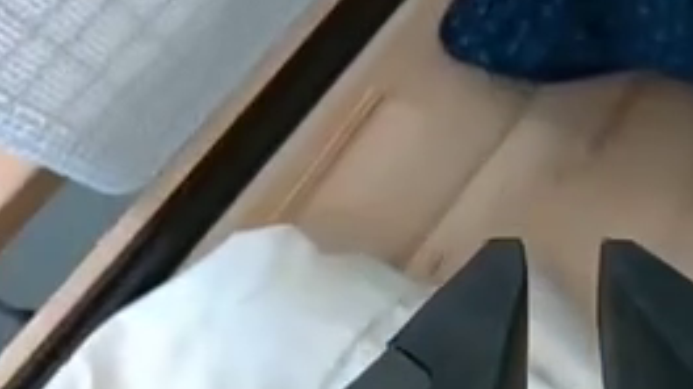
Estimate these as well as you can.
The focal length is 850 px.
- How far into the scene is the point at (124,164), counting from the camera in inches?
- 17.6 in.
- Is the point at (426,35) or the point at (615,219) the nearer one?
- The point at (615,219).
- What's the camera's distance to the point at (95,119) in inches?
- 16.1 in.
- From where this photo was taken, how far away is the point at (536,274) in inches?
- 15.6 in.
- I'd like the distance from the camera to the point at (98,316). I need it in inches.
- 17.9 in.
- Is the point at (675,229) less than 20 in out from the lens? Yes or no?
- Yes.
